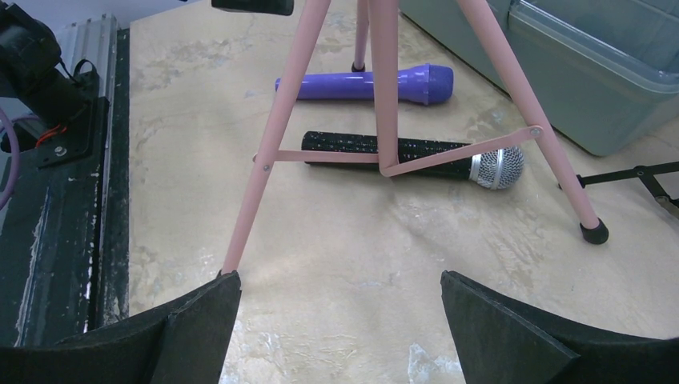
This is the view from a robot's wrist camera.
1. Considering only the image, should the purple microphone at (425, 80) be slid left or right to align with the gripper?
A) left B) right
A
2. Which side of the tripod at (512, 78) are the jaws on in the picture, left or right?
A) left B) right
A
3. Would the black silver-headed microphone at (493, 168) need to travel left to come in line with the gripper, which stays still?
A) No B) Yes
B
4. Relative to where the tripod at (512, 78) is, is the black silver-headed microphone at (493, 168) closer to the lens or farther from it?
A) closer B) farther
B
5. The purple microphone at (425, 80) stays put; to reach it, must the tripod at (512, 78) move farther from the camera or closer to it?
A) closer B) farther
B
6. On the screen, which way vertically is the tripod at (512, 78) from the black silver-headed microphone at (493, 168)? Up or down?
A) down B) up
B
